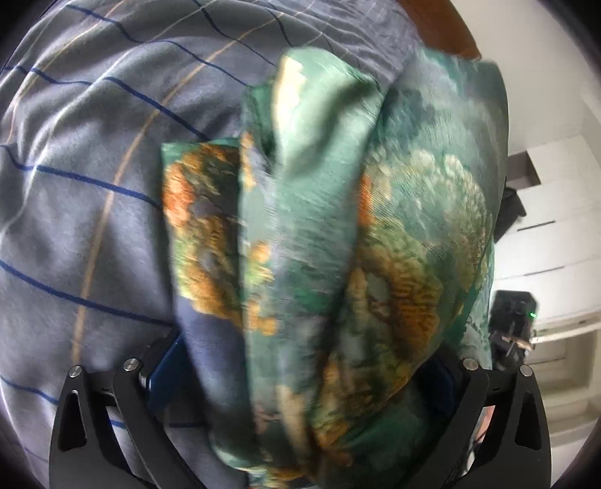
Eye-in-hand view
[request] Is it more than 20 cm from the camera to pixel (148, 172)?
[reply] nope
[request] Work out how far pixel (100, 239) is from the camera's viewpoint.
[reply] 5.8 cm
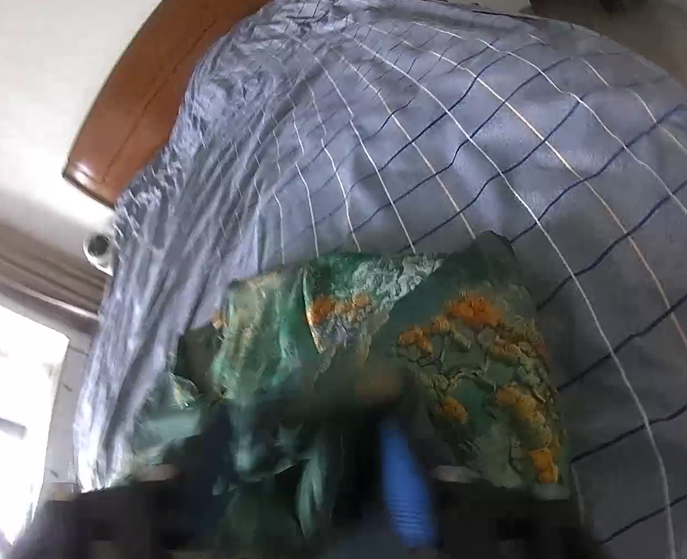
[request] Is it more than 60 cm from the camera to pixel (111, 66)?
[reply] yep
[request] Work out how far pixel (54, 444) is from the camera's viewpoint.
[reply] 137.4 cm
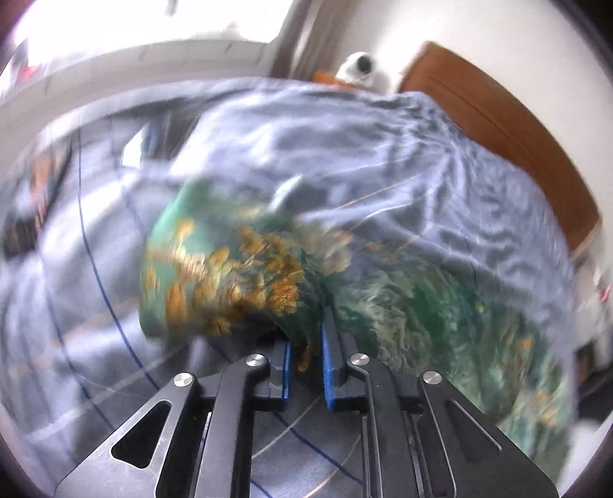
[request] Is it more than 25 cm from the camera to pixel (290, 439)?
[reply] nope
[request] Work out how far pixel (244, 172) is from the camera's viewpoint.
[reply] 26.9 cm
